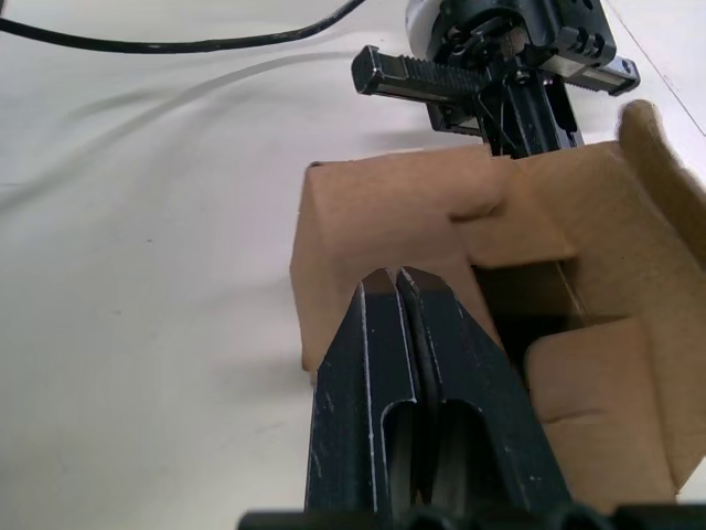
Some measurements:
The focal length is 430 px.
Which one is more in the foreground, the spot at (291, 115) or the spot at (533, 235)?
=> It's the spot at (533, 235).
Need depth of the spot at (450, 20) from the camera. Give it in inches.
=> That's 6.5 inches.
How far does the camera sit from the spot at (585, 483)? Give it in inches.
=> 3.3 inches from the camera.
